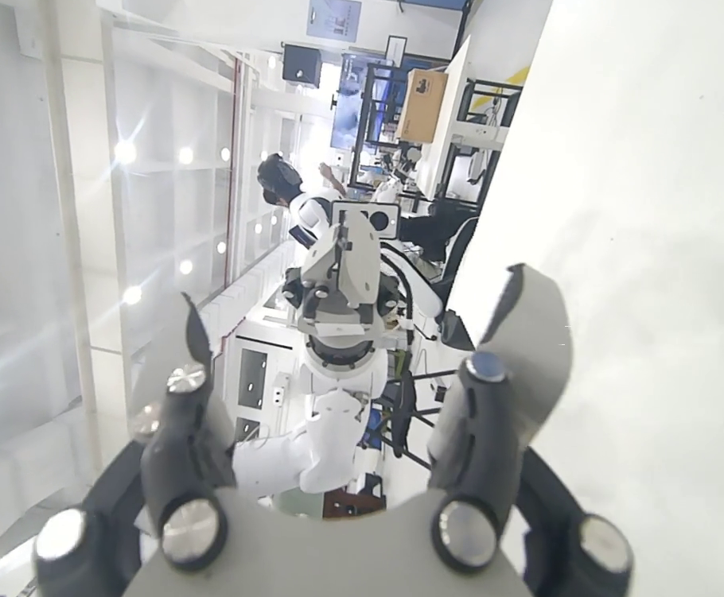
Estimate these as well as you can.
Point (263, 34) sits 355.0 cm from the camera.
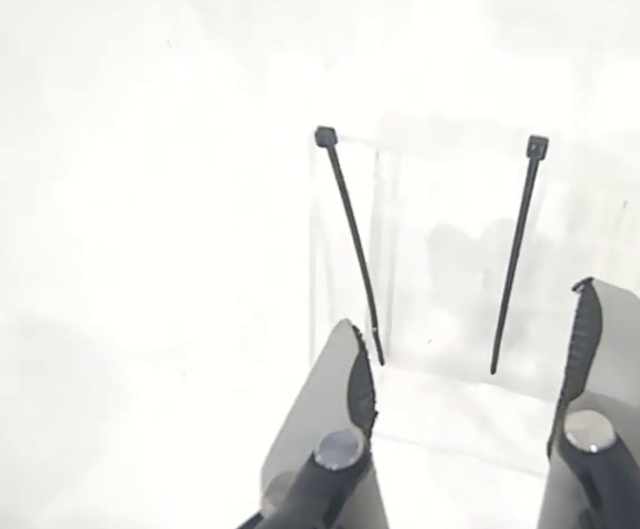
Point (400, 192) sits 17.3 cm from the camera.
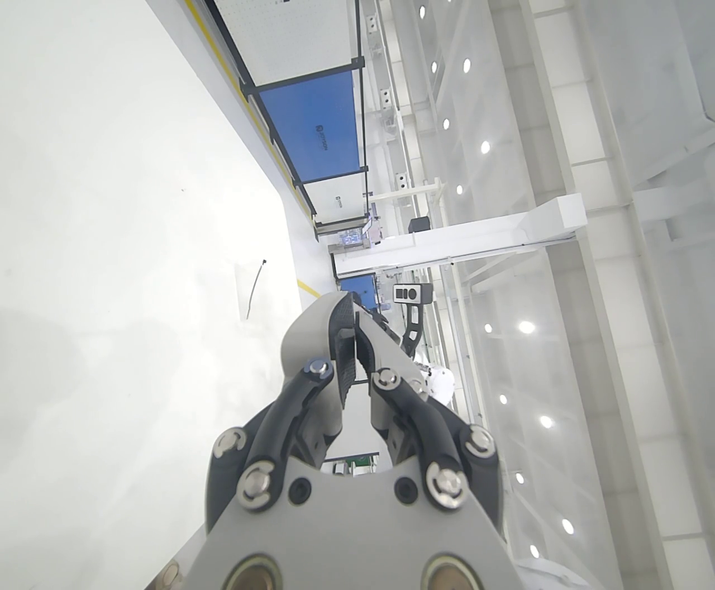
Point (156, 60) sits 27.4 cm from the camera.
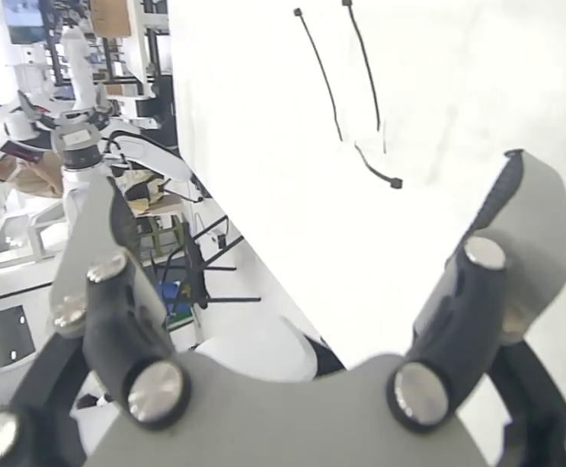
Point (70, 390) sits 8.9 cm from the camera.
